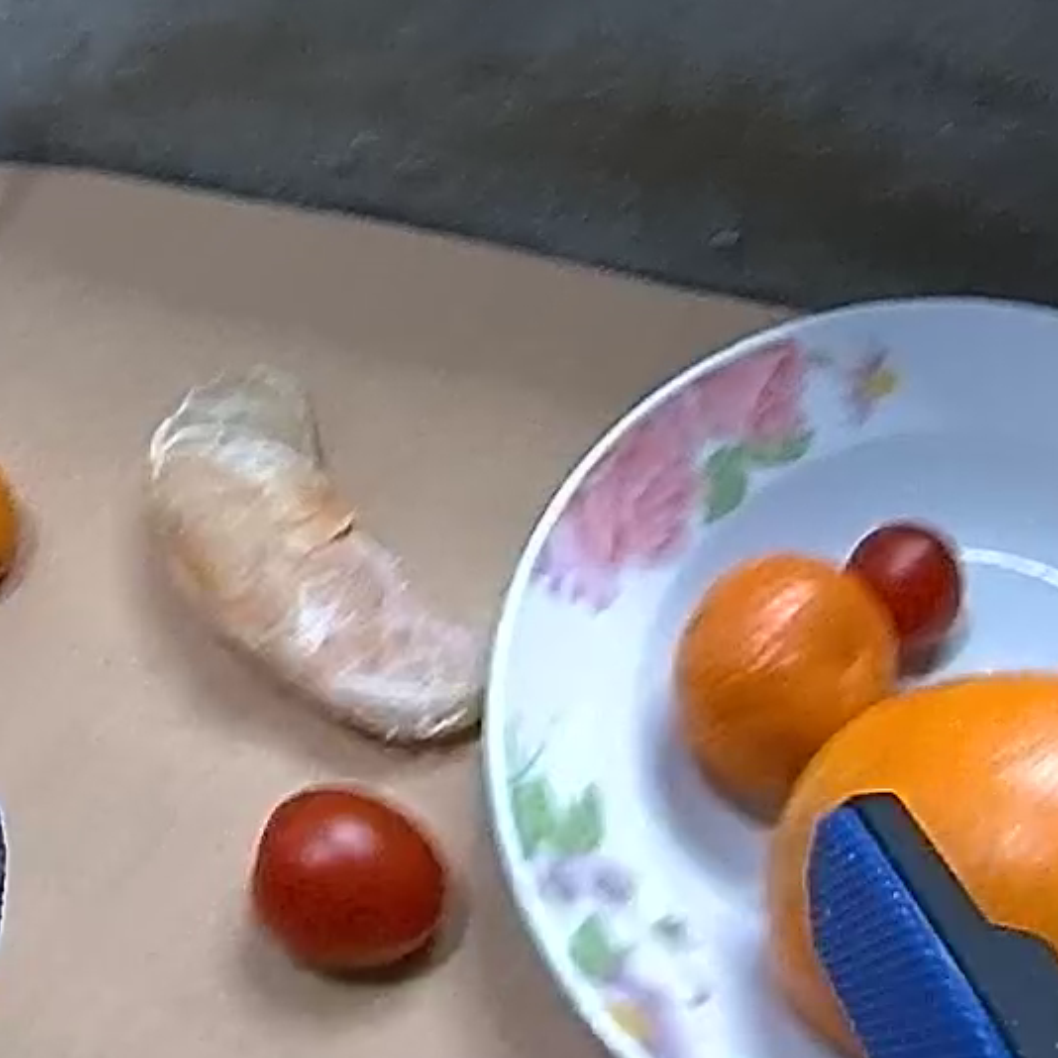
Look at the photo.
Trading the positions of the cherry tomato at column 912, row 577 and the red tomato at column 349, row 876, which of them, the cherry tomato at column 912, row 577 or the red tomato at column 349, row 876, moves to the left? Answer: The cherry tomato
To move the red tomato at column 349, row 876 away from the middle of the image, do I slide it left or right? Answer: Left
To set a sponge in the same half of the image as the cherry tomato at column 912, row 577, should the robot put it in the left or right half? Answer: Right
